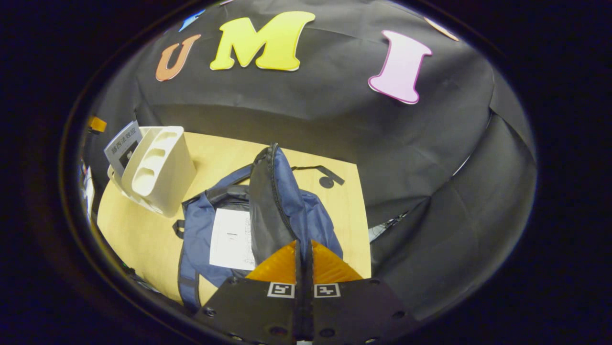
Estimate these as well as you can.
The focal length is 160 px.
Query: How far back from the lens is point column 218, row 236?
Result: 0.329 m or so.
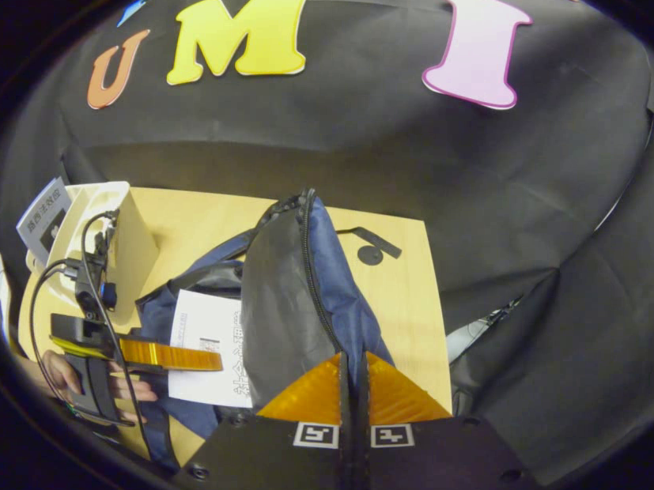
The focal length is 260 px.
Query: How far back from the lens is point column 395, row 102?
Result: 0.381 m or so.
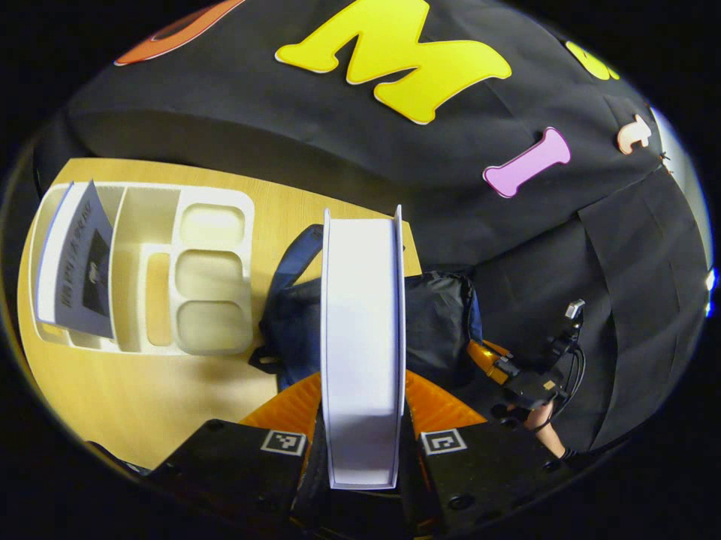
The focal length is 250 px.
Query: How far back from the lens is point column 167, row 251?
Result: 0.322 m or so.
